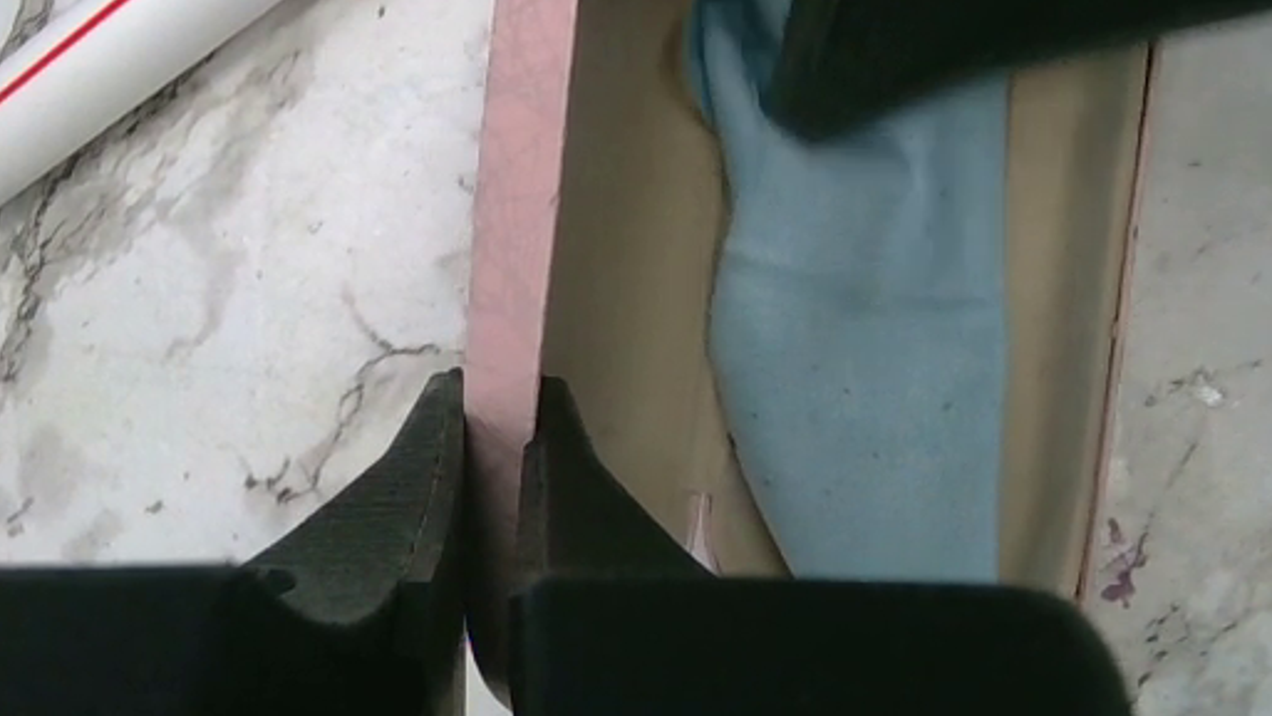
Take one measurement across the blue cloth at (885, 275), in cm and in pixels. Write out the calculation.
Real size ≈ 4.5 cm
Endpoints: (717, 275), (1002, 275)
Apparent size = 1002 - 717 = 285 px
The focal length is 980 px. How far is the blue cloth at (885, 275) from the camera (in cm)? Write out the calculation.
Depth = focal length · real size / apparent size = 980 · 4.5 / 285 = 15.5 cm
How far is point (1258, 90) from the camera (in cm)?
15.2
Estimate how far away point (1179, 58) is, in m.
0.155
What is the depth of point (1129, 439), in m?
0.163
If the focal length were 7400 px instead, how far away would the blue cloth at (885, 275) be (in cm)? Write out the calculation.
Depth = focal length · real size / apparent size = 7400 · 4.5 / 285 = 116.8 cm
